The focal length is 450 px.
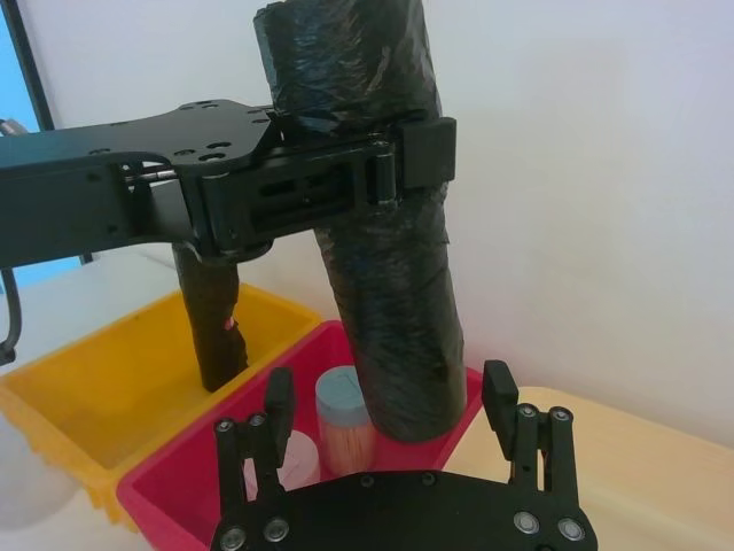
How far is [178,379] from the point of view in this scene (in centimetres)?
48.1

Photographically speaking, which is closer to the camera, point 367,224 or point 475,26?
point 367,224

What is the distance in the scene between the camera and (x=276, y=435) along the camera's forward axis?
145mm

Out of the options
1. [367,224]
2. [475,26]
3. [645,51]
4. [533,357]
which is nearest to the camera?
[367,224]

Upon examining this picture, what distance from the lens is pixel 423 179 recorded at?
13.0 centimetres

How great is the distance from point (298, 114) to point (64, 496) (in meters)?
0.398

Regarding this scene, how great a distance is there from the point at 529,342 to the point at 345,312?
1.025 feet

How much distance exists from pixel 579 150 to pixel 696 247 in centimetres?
10.6

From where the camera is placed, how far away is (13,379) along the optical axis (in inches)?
15.14

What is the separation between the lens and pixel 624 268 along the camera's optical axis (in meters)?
0.351

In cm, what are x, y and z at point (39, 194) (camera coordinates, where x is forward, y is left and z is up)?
(10.8, 8.0, 2.0)

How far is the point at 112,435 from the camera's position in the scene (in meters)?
0.419

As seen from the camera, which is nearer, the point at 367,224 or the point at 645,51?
the point at 367,224

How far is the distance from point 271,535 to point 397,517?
0.029 m

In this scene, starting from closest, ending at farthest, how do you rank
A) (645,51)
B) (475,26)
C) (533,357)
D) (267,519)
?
1. (267,519)
2. (645,51)
3. (475,26)
4. (533,357)

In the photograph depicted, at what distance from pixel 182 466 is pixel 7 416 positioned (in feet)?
0.523

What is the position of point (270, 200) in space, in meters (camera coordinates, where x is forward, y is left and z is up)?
(0.113, 0.025, 0.019)

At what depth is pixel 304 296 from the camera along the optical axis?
55.1cm

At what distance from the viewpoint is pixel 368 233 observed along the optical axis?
0.138 meters

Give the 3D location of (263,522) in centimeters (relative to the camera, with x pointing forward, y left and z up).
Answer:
(10.2, 2.4, -5.7)

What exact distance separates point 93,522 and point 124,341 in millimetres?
172

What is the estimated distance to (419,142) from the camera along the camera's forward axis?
0.407ft

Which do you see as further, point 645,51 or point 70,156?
point 645,51
